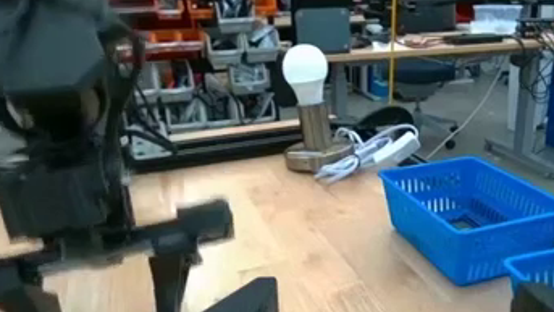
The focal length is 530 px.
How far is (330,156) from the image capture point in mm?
684

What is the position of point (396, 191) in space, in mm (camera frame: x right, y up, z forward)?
(114, -34, 486)

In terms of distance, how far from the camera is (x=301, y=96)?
71.2cm

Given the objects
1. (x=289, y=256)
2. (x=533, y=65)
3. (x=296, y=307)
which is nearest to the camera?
(x=296, y=307)

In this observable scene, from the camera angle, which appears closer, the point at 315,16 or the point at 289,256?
the point at 289,256

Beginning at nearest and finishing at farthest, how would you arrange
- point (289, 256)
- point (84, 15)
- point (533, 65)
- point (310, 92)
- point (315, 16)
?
1. point (84, 15)
2. point (289, 256)
3. point (310, 92)
4. point (315, 16)
5. point (533, 65)

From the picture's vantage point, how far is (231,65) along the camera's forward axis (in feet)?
7.848

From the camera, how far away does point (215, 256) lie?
1.639 ft

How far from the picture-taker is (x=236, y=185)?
67.5 centimetres

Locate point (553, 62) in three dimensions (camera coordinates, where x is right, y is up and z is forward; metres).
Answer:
(1.595, 0.545, 2.899)

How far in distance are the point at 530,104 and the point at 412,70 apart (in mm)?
719

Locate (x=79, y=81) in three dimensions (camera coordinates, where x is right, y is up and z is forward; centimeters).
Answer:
(-10.2, 3.8, 29.2)

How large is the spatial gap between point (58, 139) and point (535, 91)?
2.962 m

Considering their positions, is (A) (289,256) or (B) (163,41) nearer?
(A) (289,256)

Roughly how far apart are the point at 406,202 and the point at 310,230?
4.43 inches

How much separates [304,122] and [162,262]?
41.9 cm

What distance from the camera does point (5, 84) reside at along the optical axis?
0.282 m

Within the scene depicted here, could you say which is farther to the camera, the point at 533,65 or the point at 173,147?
the point at 533,65

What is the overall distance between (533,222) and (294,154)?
370 mm

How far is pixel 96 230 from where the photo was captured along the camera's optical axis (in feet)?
1.107

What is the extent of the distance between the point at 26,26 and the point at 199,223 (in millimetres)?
142

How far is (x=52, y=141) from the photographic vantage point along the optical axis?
1.038 ft

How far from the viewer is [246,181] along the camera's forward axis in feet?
2.247
